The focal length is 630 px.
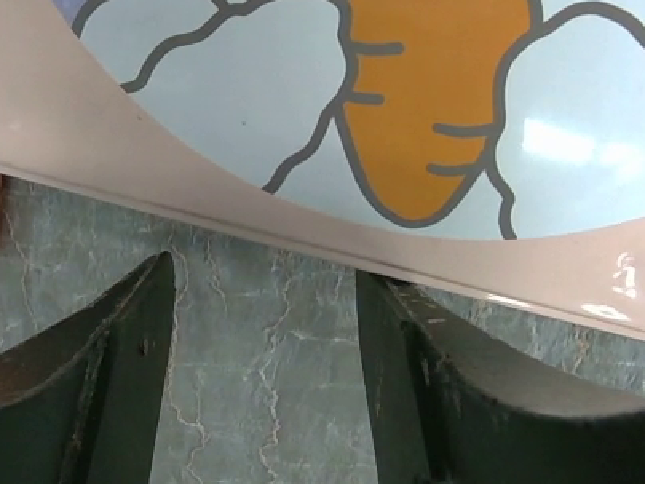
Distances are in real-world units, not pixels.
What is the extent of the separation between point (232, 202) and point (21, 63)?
0.04 metres

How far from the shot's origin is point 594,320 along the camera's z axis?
120 mm

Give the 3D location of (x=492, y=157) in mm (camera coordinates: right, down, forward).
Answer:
(27, -14, 103)

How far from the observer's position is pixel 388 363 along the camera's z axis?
11.1 centimetres

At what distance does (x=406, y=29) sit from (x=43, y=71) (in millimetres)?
58

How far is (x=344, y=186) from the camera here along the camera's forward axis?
0.10m

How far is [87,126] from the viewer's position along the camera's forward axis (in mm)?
101

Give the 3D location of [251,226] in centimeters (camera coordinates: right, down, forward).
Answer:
(-1.2, -0.3, 10.6)

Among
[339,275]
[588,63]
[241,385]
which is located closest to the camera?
[588,63]

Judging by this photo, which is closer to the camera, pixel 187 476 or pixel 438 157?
pixel 438 157

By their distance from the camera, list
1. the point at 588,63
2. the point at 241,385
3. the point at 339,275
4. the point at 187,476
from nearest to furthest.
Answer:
the point at 588,63 → the point at 339,275 → the point at 241,385 → the point at 187,476

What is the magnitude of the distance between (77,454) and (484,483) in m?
0.05

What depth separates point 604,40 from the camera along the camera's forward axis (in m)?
0.09

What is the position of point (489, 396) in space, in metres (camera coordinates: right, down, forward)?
(0.018, 0.016, 0.070)

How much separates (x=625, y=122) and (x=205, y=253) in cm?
12.2

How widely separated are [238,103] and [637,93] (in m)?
0.06

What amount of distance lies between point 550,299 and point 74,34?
9.4cm

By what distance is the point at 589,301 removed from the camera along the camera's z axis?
11.7 centimetres

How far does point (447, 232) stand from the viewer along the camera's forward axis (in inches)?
4.34

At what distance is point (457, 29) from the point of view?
0.301 ft

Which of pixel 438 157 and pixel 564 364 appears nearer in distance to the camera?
pixel 438 157

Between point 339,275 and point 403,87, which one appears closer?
point 403,87

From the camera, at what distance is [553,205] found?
10.8 centimetres
